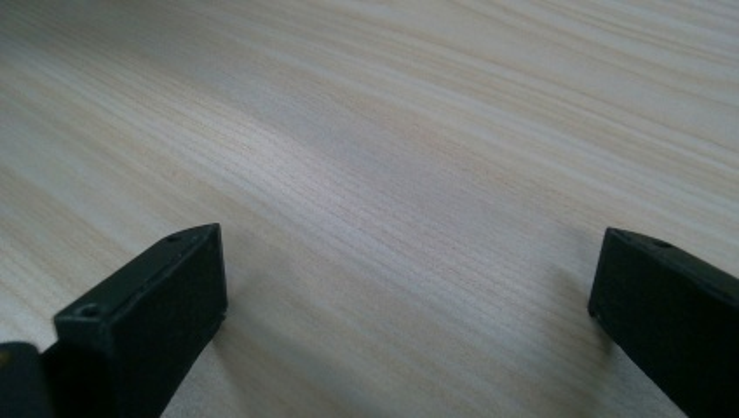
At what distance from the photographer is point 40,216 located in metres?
0.109

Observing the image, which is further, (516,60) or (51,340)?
(516,60)

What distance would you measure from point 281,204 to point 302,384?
0.049 metres

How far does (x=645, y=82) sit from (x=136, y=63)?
0.601 feet

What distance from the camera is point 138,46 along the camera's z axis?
0.464ft

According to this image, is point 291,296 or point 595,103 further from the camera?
point 595,103

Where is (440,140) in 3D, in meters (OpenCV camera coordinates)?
(0.023, -0.022, 0.122)

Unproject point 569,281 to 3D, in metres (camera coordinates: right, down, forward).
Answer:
(0.054, 0.020, 0.102)

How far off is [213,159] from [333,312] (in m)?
0.062

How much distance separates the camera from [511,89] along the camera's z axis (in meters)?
0.132

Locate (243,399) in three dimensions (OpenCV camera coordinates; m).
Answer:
(-0.030, 0.045, 0.089)

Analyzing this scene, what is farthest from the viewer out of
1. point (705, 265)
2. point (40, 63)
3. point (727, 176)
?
point (40, 63)

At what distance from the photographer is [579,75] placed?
13.5cm

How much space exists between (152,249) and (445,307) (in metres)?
0.069

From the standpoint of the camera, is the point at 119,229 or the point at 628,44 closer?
the point at 119,229

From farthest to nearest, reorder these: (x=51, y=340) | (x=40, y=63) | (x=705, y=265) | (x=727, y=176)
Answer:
(x=40, y=63), (x=727, y=176), (x=51, y=340), (x=705, y=265)

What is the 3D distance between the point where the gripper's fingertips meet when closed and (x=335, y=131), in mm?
39

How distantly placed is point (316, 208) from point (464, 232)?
0.142 feet

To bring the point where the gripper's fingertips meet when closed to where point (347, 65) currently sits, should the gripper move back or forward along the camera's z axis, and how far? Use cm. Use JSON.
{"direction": "forward", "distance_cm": 2.5}

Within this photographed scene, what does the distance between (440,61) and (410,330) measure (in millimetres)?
96

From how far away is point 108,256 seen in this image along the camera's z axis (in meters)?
0.104

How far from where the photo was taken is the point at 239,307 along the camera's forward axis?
0.323 ft

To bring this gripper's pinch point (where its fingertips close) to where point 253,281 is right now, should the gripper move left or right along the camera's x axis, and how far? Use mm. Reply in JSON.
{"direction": "left", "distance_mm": 40}

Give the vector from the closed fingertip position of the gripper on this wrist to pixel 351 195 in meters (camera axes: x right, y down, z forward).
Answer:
(-0.014, -0.010, 0.000)

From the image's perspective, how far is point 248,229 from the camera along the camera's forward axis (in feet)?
0.354

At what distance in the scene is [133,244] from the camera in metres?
0.105

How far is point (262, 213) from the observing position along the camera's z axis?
0.361 feet
